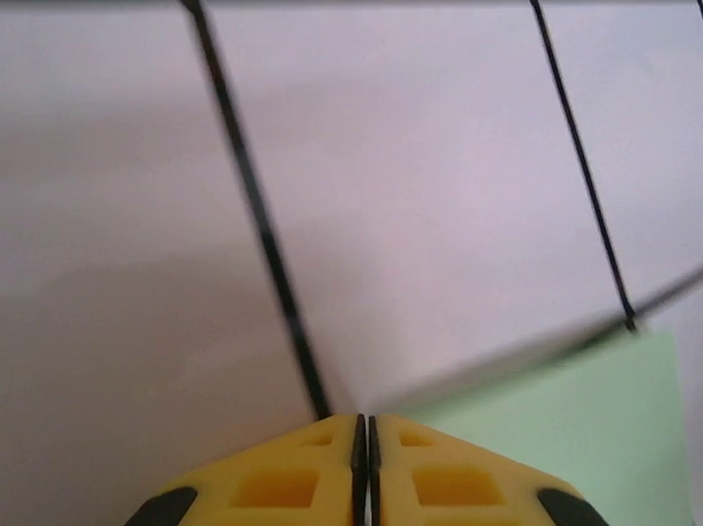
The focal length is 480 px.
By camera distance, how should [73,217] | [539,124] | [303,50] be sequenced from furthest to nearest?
[539,124] → [303,50] → [73,217]

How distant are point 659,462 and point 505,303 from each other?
75 millimetres

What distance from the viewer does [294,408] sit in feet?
0.302

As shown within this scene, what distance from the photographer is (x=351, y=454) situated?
0.245 feet

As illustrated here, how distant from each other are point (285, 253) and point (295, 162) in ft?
0.062

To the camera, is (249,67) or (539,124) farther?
(539,124)

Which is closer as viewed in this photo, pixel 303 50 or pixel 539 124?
pixel 303 50

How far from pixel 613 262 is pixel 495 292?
0.160ft

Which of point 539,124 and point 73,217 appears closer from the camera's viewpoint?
point 73,217

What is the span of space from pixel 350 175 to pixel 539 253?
5.8cm

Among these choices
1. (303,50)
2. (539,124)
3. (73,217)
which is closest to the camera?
(73,217)

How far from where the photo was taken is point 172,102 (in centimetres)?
8.8

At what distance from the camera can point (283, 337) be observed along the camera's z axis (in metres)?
0.093

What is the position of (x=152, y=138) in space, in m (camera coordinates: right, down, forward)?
(-0.035, -0.022, 0.086)

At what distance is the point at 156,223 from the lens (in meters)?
0.085

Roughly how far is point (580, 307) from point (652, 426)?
4.5 centimetres

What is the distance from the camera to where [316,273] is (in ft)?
0.320

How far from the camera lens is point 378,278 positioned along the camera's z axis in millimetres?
104

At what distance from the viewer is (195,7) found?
0.093 metres

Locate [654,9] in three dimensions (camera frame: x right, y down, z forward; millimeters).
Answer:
(110, -92, 170)

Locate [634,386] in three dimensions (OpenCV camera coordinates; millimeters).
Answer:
(83, 36, 139)

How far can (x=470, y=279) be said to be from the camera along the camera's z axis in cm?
11.5

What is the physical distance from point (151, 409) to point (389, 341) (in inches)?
1.88
